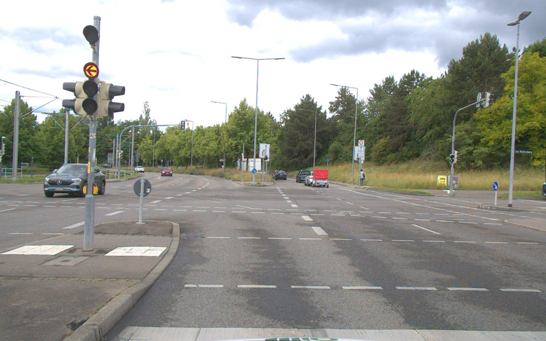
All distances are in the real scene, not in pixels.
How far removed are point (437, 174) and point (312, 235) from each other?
3964cm

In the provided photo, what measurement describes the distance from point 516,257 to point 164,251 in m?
6.37

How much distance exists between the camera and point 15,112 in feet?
223

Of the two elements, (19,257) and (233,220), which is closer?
(19,257)

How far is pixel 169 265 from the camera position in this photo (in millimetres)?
7097

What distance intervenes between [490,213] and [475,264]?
11158 mm

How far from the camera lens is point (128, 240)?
9.23 meters

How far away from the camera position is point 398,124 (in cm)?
7148

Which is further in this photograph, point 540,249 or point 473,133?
point 473,133

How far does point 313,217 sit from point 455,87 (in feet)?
156

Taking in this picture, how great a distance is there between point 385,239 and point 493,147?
141ft

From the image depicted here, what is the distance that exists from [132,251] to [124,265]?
1133mm

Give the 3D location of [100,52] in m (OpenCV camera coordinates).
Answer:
(-3.07, -1.92, 7.98)

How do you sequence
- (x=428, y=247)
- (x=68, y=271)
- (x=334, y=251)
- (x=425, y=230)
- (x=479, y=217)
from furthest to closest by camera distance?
(x=479, y=217) → (x=425, y=230) → (x=428, y=247) → (x=334, y=251) → (x=68, y=271)

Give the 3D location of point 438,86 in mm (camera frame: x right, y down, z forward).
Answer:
(20387, -9750, 58076)

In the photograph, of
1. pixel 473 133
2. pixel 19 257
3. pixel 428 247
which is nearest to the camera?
pixel 19 257

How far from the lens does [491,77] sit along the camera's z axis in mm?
55377

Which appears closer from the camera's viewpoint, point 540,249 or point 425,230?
point 540,249

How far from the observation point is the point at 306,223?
42.6 feet

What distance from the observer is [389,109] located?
7244 cm

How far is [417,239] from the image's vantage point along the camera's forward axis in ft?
34.3

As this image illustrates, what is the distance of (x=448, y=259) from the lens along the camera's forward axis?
8.08 m

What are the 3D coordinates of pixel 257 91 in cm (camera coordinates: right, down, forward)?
(-184, -677, 4290)
